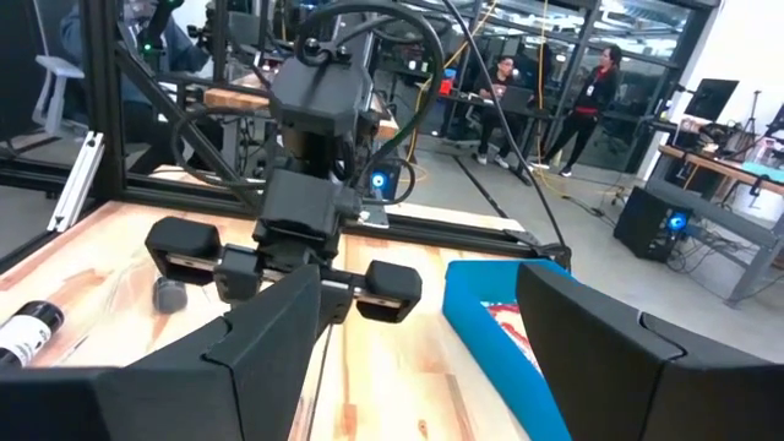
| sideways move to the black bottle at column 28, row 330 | 12 inches to the left |
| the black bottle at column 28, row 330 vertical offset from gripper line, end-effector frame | 6 inches down |
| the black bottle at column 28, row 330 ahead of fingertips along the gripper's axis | 7 inches |
